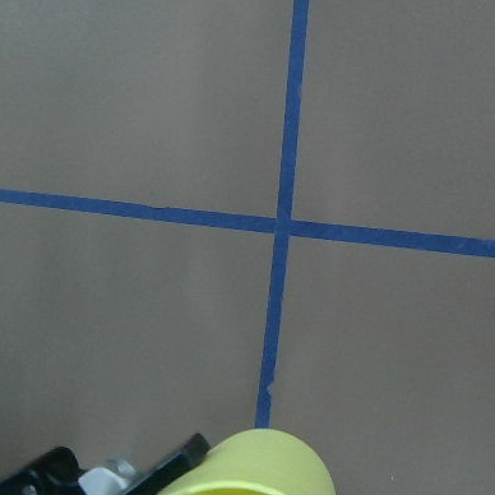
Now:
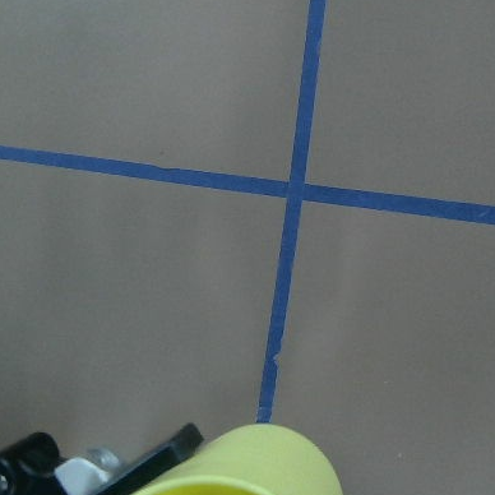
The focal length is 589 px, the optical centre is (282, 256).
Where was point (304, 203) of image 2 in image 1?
[291, 238]
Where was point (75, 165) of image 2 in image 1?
[68, 205]
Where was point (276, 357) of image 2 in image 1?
[269, 387]
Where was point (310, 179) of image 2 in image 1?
[296, 215]
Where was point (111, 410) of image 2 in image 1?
[109, 444]
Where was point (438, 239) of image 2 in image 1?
[420, 270]
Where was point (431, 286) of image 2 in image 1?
[415, 315]
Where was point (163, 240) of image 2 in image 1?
[156, 277]
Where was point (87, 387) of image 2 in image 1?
[84, 422]
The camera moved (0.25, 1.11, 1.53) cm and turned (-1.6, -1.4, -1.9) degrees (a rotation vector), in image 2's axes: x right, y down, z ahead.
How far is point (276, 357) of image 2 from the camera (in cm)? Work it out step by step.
Match in image 1: (269, 387)
Lens distortion: small
Without the rotation = (269, 387) rotated by (1.6, 1.4, 1.9) degrees = (279, 370)
Disparity in y = 370 − 357 = 13 px
Pixels from centre = 370 − 256 = 114 px
Depth = (focal length × move down − pixels from centre × move ahead) / disparity = (589 × 1.11 − 114 × 1.53) / 13 = (653.79 − 174.42) / 13 = 479.37 / 13 = 36.9 cm
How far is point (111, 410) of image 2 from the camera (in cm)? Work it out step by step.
Match in image 1: (109, 444)
Lens distortion: small
Without the rotation = (109, 444) rotated by (1.6, 1.4, 1.9) degrees = (120, 419)
Disparity in x = 120 − 111 = 9 px, too small to triangulate
Estimated depth ≈ 41.6 cm
